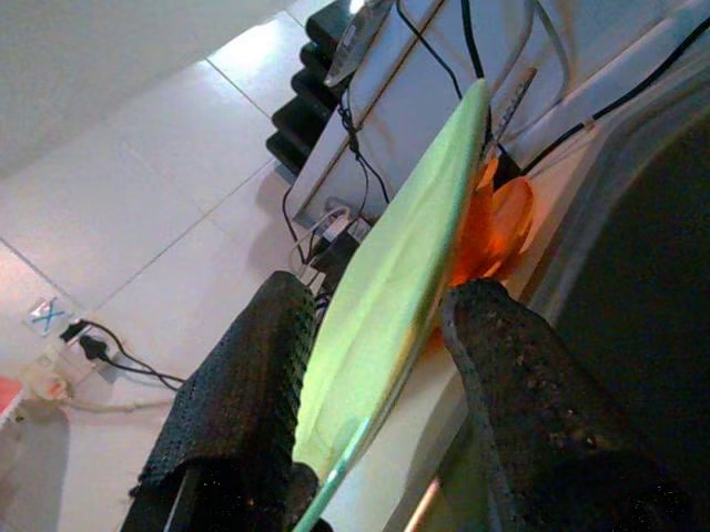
- camera to pixel (107, 298) distance pls
A rough figure will do.
- 31 inches.
- Say the depth of pixel (427, 276). A rough figure will do.
- 4 inches.
- distance from pixel (375, 408) to pixel (75, 349)? A rough figure will do.
- 32 inches.
- depth of pixel (538, 83)
A rough figure will do.
- 18 inches.
- Please tell me the depth of pixel (375, 408) as seen from the camera. A rough figure will do.
- 4 inches.
- Can you see whether pixel (195, 401) or pixel (75, 349) is farther from the camera?
- Pixel (75, 349).
- Estimate the true distance between pixel (105, 181) and pixel (107, 298). A rough figure will do.
- 9 inches.
